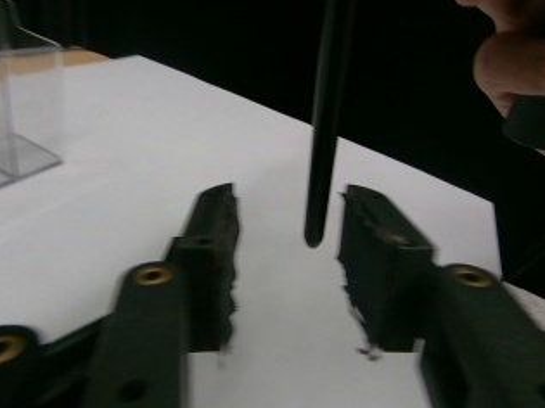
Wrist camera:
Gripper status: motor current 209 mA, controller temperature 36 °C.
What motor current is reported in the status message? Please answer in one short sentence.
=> The reported motor current is 209 mA.
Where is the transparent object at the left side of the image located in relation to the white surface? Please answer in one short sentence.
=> The transparent object is resting on the white surface.
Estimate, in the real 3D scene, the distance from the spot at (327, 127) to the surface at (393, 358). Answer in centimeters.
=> 17.4
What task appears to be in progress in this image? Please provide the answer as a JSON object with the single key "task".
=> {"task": "positioning a gripper around a thin black rod, apparently to grasp it"}
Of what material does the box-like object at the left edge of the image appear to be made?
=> Clear plastic, possibly acrylic
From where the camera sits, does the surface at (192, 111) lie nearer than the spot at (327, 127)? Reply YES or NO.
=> NO
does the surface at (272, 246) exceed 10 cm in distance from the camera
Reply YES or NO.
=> YES
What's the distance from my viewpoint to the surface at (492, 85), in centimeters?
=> 13.9
